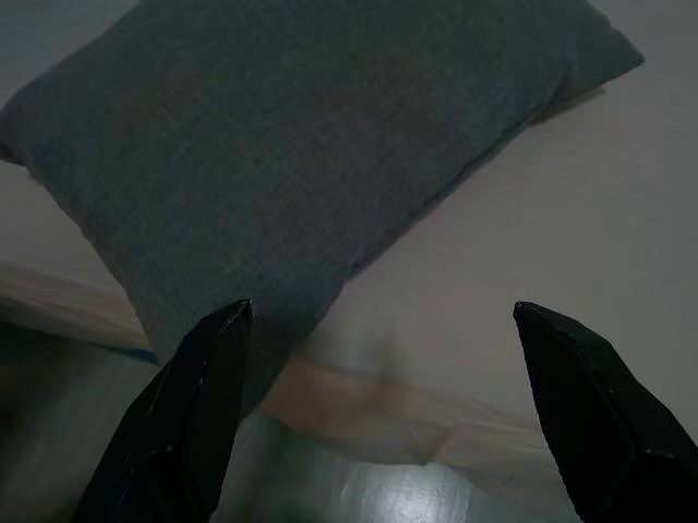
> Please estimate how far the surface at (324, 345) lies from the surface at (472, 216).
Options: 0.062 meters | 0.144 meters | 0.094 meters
0.144 meters
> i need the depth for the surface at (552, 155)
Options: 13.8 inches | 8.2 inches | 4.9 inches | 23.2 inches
13.8 inches
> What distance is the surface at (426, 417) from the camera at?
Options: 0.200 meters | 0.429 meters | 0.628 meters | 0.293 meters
0.293 meters
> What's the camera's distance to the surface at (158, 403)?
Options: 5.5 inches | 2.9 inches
2.9 inches
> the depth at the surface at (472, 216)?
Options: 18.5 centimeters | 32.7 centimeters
32.7 centimeters
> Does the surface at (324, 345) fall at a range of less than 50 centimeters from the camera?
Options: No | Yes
Yes
